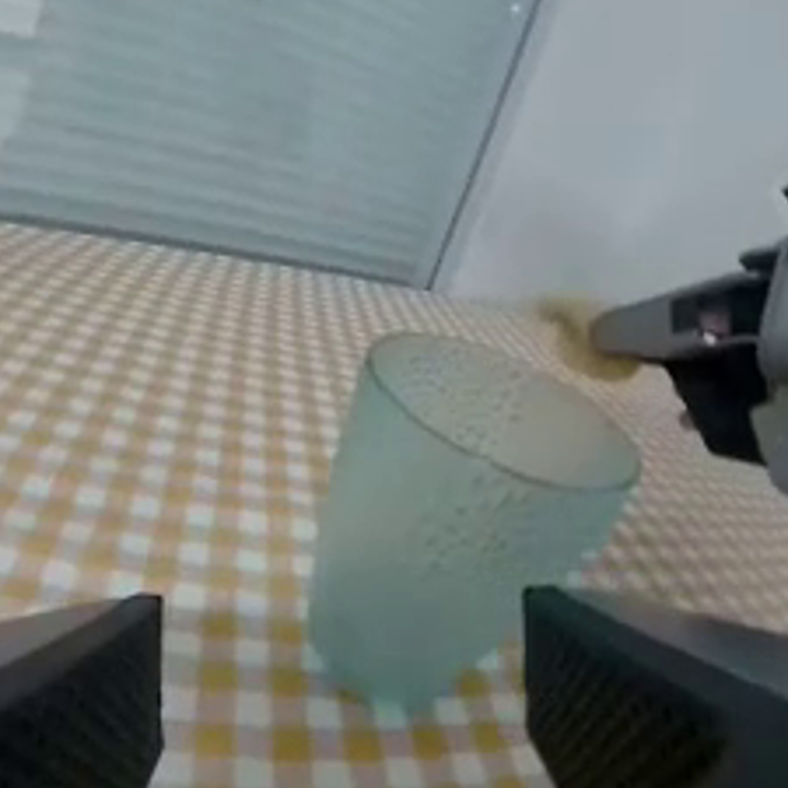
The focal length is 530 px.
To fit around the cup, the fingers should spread 6 centimeters.
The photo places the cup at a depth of 11 centimeters.
